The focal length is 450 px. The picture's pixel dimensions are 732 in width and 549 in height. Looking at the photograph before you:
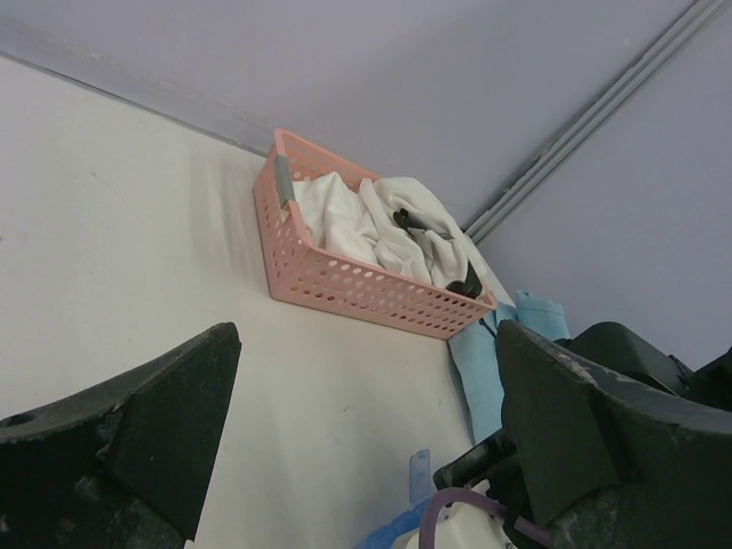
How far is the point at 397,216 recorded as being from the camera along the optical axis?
0.563 metres

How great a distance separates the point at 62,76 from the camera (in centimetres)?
47.8

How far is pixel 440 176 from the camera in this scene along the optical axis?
859 mm

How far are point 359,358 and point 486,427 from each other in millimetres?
163

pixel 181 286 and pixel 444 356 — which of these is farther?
pixel 444 356

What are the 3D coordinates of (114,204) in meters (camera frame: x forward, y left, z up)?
(0.401, 0.234, 0.063)

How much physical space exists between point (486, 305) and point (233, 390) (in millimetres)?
326

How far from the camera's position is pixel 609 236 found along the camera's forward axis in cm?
79.6

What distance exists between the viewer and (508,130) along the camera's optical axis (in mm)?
831

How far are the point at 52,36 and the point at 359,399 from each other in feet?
1.644

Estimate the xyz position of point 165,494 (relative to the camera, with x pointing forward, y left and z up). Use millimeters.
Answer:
(96, 45, -48)

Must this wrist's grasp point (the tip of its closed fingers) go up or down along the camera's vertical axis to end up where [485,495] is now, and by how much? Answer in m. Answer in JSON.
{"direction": "down", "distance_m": 0.109}

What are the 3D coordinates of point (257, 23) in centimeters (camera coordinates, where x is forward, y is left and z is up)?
(53.6, 13.9, 30.3)

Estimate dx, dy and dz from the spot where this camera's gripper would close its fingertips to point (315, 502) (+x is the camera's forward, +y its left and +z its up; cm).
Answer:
(17.4, 4.0, -14.8)

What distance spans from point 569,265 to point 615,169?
7.56 inches

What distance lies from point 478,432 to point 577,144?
63.5cm

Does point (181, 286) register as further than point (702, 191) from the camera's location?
No

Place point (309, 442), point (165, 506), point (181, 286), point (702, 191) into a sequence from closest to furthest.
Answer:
point (165, 506)
point (309, 442)
point (181, 286)
point (702, 191)

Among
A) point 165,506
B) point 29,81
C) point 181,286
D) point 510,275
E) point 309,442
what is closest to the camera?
point 165,506

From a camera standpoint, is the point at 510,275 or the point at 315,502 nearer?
the point at 315,502

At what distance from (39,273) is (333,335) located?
0.836 ft

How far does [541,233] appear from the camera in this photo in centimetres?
89.5

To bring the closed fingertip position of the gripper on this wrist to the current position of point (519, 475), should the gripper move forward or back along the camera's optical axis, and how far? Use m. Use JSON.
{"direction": "forward", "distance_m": 0.116}

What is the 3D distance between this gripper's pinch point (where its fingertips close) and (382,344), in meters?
0.363

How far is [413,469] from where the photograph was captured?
1.158 ft

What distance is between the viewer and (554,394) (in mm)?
101

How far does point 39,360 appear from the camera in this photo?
27.4 cm
